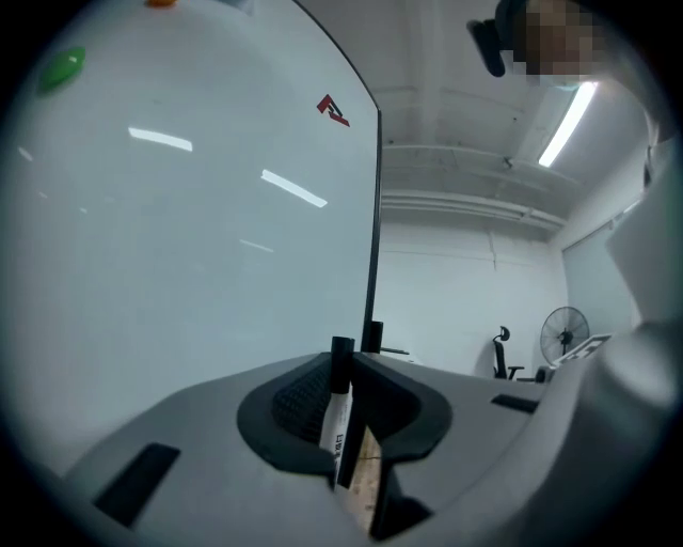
* **pixel (444,222) depth value:** 2.3 metres
* **spatial distance pixel (407,171) to pixel (444,222):** 1.0 metres
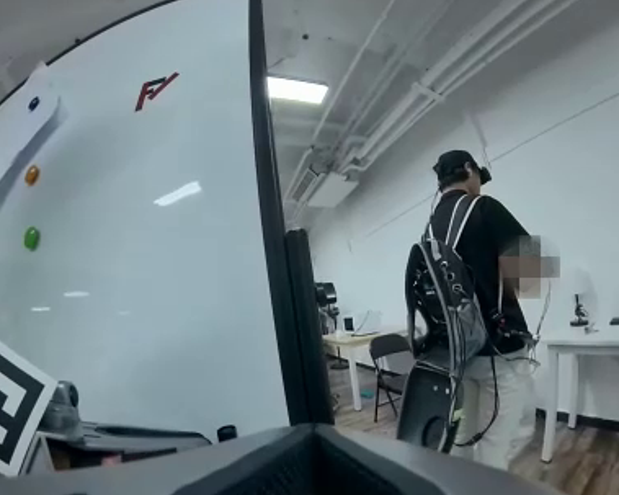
* **pixel (528,188) depth value:** 1.7 metres
* **spatial distance pixel (232,156) to pixel (528,188):** 2.4 metres
